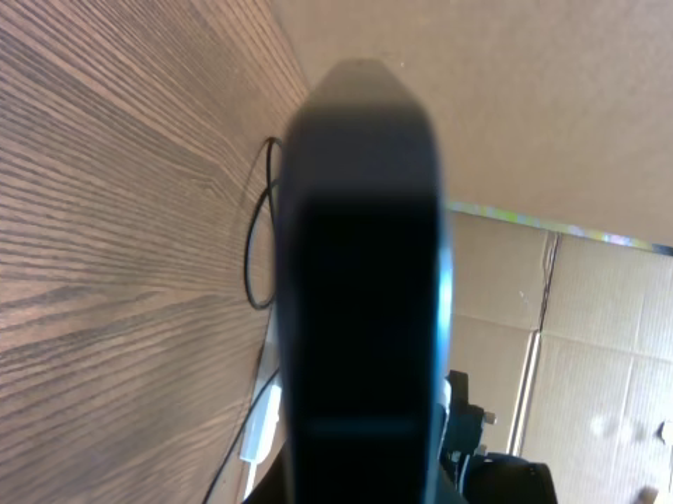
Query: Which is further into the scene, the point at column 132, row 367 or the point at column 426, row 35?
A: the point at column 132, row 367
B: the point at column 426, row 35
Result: B
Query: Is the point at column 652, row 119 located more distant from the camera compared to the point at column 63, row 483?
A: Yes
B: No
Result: A
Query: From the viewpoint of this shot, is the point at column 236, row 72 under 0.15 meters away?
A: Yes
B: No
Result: B
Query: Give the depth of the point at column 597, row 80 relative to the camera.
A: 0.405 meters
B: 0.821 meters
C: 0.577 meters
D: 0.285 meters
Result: A
